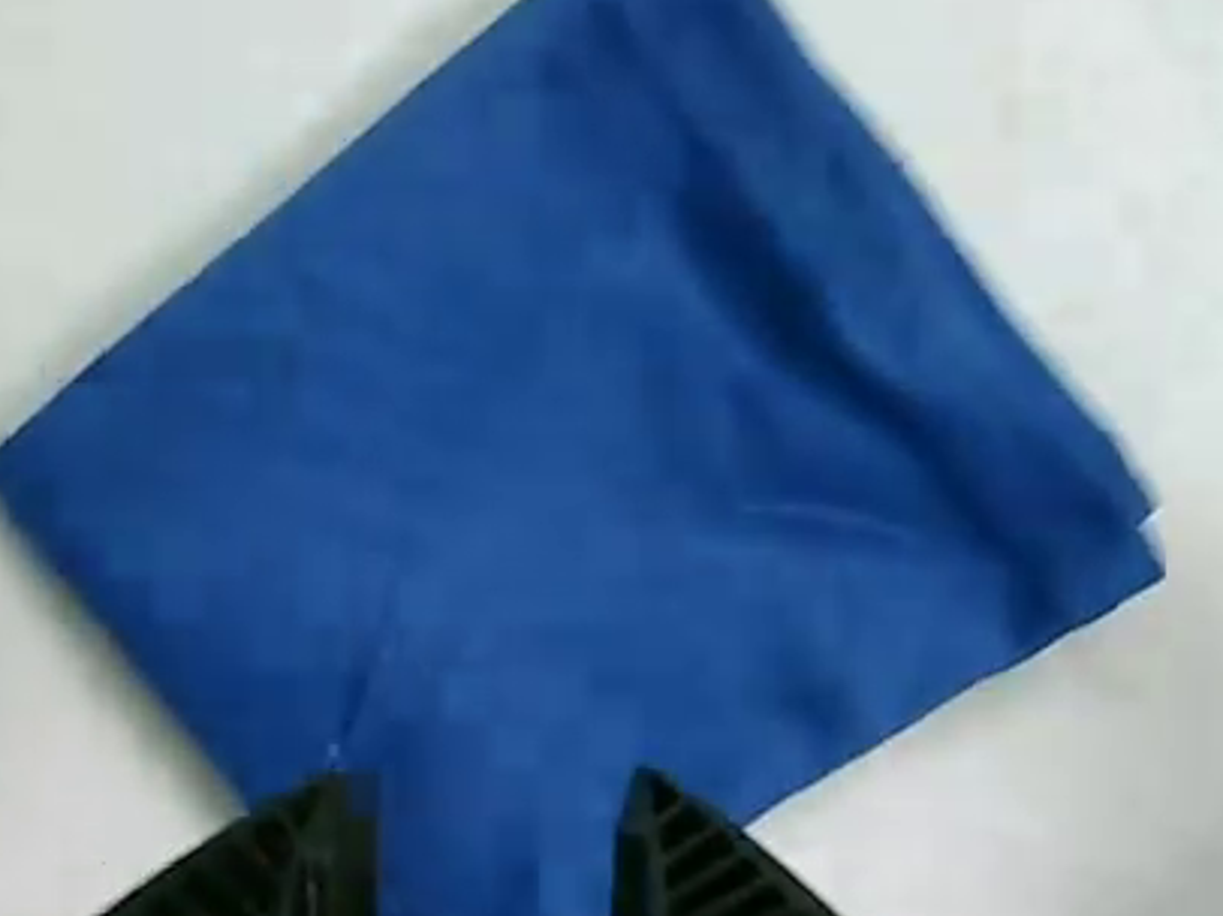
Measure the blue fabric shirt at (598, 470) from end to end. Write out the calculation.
Physical span ≈ 16.9 cm
Edge pixels: (216, 760), (932, 218)
Span in pixels = √((932 − 216)² + (760 − 218)²) = 898 px
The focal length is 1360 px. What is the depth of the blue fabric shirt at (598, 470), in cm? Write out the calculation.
Depth = focal length × physical span / span in pixels = 1360 × 16.9 / 898 = 25.6 cm
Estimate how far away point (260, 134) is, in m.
0.267
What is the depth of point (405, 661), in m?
0.267
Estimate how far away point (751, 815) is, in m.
0.268
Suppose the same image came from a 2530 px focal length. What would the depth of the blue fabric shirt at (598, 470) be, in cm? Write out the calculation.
Depth = focal length × physical span / span in pixels = 2530 × 16.9 / 898 = 47.6 cm
